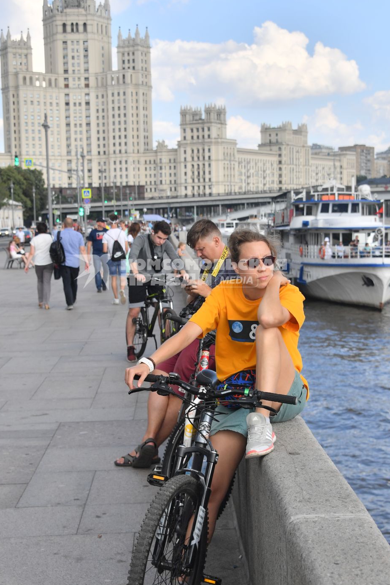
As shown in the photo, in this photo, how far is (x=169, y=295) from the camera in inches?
347

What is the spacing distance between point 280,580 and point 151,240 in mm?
6431

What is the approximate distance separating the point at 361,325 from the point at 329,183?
494 inches

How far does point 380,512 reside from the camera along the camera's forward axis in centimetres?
942

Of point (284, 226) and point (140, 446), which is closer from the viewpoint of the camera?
point (140, 446)

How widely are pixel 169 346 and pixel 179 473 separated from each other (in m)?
0.64

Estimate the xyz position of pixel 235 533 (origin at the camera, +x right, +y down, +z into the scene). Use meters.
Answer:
(0.22, 1.32, 4.26)

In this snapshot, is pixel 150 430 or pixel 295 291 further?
pixel 150 430

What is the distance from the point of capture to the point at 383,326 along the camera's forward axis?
26052mm

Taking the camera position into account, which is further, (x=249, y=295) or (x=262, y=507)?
(x=249, y=295)

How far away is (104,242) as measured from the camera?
1671cm

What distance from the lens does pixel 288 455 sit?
3195mm

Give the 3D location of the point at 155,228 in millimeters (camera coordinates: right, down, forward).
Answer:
(-438, -702, 8391)

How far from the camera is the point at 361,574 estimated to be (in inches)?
82.5

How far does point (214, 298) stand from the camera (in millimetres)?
3747

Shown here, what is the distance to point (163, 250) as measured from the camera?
884 cm

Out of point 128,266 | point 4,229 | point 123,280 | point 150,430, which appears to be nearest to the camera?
point 150,430

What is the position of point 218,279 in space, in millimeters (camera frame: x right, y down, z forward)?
(171, -96, 5512)

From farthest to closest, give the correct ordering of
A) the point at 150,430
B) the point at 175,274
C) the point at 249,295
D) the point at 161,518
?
the point at 175,274 > the point at 150,430 > the point at 249,295 > the point at 161,518

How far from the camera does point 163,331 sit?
7355 mm

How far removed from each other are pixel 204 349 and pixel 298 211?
32665 mm

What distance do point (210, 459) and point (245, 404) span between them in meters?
0.28

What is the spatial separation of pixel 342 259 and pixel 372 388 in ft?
46.9
